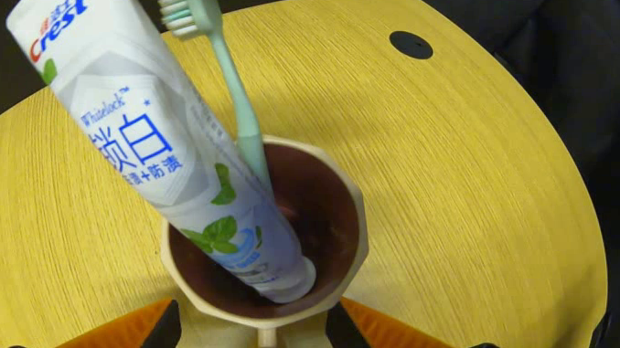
Looking through the camera, the surface at 358,106 is about 0.248 m away.
Seen from the camera, the surface at 10,216 lies at a depth of 0.163 m.
Of the surface at 387,120 and the surface at 429,8, the one farther from the camera is the surface at 429,8.
By my estimate, the surface at 401,137 is 0.245 m from the camera.
The range from the camera to the surface at 42,270 is 0.158 m.
In this image, the depth of the surface at 116,210 is roughly 0.189 m.
